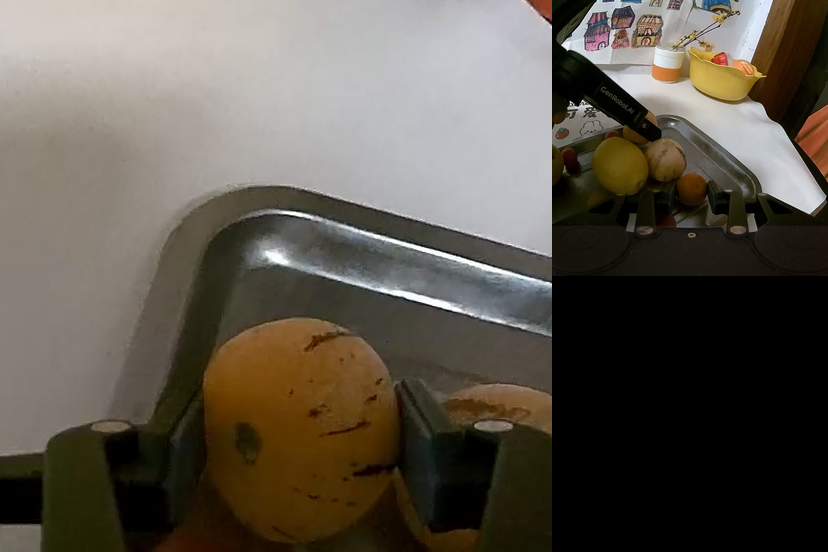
What's the distance from my viewpoint to the white cloth located at (7, 94)? Measure in millimeters. Answer in JSON.
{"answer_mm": 231}
Give the depth of the point at (391, 321) relative to the camera. Measure in millimeters. Answer in JSON.
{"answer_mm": 221}
Who's closer to the camera, the speckled yellow-orange fruit located at (300, 428) or the metal tray located at (449, 273)? Answer in JSON.
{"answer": "speckled yellow-orange fruit"}
